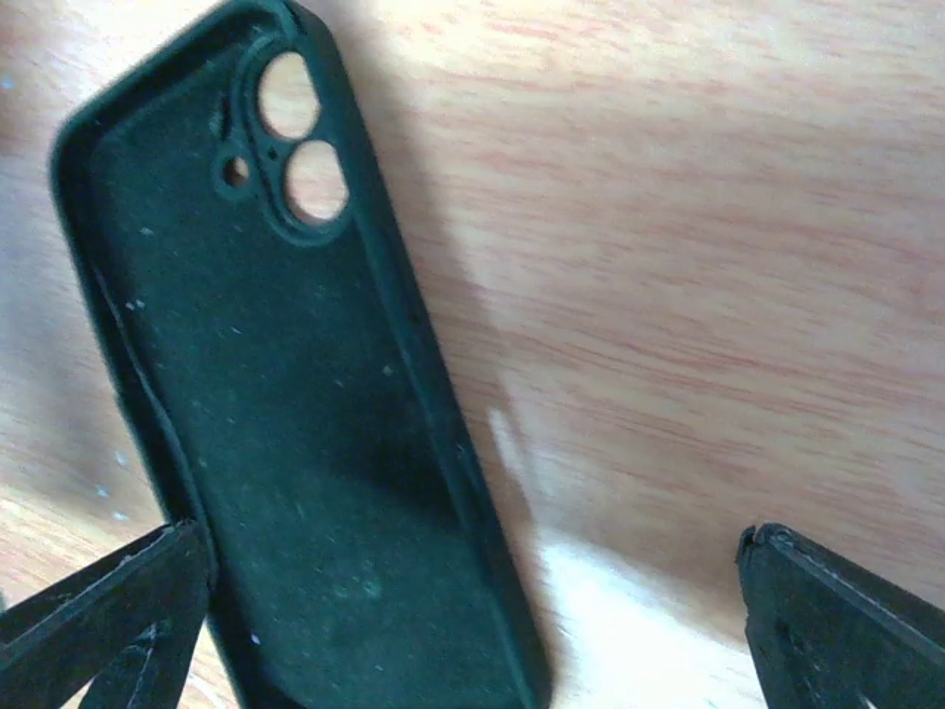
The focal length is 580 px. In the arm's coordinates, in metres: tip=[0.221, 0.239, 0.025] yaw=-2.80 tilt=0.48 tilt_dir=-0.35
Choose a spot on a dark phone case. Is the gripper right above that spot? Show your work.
Dark phone case: at (297, 429)
Going straight down, the gripper lands at: (502, 519)
Gap right in the picture ≈ -0.045 m
Gap up in the picture ≈ 0.013 m
Picture right, in the arm's axes = (cos(yaw), sin(yaw)) = (cos(-2.80), sin(-2.80)) = (-0.942, -0.335)
Picture up, in the arm's axes = (-sin(yaw), cos(yaw)) = (0.335, -0.942)
Move = gap right × picture right + gap up × picture up = -0.045 × (-0.942, -0.335) + 0.013 × (0.335, -0.942) = (0.047, 0.003) m
Target = tip + move = (0.221, 0.239) + (0.047, 0.003) = (0.268, 0.242) m
Length of the move = √(0.047² + 0.003²) = 0.047 m
Lined up (within 0.02 m)? 0.047 ≥ 0.02, so no
